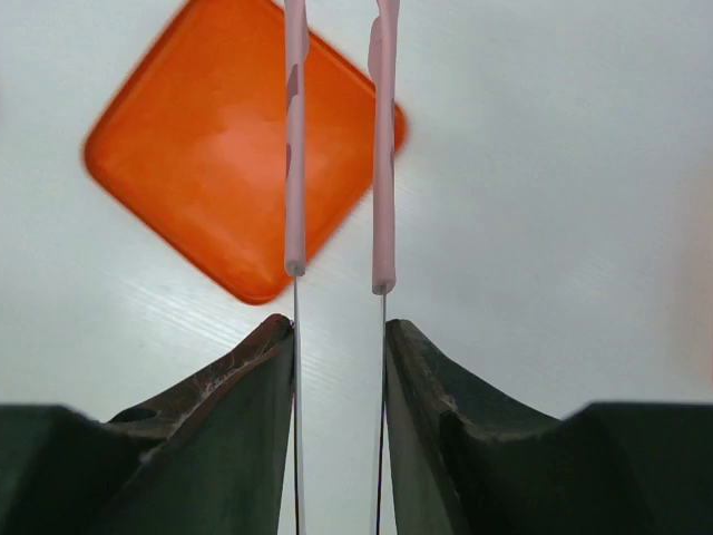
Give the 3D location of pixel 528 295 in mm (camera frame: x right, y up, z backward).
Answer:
(129, -21, -361)

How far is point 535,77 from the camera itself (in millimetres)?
347

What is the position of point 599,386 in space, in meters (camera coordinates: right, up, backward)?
(0.185, -0.090, -0.366)

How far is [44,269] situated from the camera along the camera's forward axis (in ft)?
1.210

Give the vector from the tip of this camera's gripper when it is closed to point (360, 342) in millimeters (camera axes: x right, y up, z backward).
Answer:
(8, -40, -218)

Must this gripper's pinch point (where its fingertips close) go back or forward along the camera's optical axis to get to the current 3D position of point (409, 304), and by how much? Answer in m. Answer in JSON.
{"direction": "forward", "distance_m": 0.215}

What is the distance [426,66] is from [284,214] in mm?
149

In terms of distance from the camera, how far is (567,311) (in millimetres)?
362

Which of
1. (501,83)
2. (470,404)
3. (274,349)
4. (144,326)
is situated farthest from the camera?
(144,326)

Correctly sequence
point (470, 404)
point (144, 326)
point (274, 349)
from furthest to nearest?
point (144, 326) → point (274, 349) → point (470, 404)

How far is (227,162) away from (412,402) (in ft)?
1.005

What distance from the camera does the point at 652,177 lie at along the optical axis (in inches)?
13.84

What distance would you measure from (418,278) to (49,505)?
338mm

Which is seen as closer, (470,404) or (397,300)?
(470,404)

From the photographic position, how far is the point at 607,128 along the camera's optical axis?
34.9 cm

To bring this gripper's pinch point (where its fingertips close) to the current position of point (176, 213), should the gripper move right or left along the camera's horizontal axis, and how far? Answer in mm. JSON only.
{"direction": "left", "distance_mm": 130}

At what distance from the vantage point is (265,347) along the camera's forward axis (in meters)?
0.110

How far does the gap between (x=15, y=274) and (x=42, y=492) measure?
42.1 centimetres

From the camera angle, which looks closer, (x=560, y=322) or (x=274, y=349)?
(x=274, y=349)

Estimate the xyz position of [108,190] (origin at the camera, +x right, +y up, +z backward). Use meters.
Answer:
(-0.188, 0.059, -0.359)

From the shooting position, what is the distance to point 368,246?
36.1cm

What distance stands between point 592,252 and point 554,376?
0.097 m

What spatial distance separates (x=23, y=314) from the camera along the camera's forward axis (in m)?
0.373

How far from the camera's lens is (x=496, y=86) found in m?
0.348

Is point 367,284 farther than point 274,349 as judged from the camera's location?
Yes

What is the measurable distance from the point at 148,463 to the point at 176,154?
1.136 ft

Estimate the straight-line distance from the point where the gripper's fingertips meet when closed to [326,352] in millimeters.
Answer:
225
